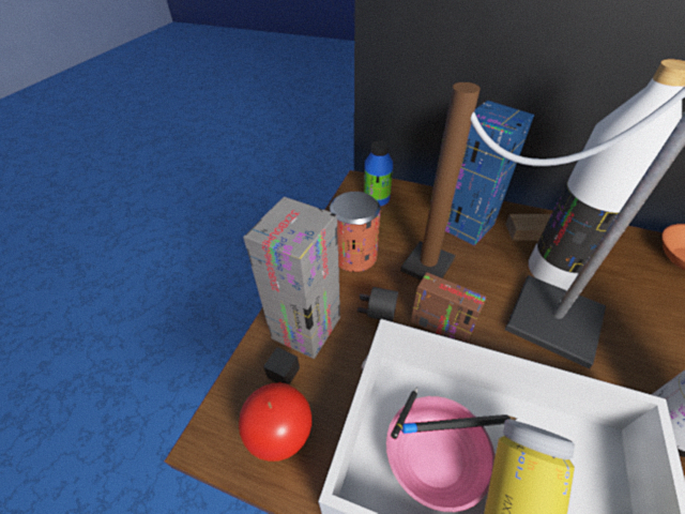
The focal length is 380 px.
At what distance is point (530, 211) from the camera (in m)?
0.710

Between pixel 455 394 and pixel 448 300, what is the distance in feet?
0.379

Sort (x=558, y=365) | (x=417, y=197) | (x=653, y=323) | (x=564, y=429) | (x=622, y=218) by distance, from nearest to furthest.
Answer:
1. (x=622, y=218)
2. (x=564, y=429)
3. (x=558, y=365)
4. (x=653, y=323)
5. (x=417, y=197)

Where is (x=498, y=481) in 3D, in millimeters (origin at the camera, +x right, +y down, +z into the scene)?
(141, 204, 345)

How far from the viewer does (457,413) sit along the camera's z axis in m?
0.428

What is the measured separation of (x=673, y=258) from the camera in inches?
23.24

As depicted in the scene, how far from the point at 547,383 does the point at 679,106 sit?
0.325 meters

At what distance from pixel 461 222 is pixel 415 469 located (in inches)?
15.28

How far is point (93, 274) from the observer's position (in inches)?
56.58

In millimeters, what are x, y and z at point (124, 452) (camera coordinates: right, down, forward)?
(-574, 515, 1002)

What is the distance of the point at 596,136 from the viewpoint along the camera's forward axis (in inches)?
17.55

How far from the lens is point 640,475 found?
38.3 centimetres

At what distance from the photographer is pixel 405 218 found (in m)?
0.701

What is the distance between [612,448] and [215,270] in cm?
129.6

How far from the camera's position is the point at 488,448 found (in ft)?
1.301

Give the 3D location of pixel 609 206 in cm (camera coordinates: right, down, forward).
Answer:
(32.7, -6.2, 46.5)

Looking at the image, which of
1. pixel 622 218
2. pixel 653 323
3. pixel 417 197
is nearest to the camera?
pixel 622 218

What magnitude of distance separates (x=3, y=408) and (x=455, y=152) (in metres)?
1.390

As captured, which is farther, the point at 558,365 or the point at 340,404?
the point at 558,365

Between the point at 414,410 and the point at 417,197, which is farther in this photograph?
the point at 417,197

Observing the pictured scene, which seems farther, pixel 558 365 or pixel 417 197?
pixel 417 197

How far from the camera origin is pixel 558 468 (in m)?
0.324
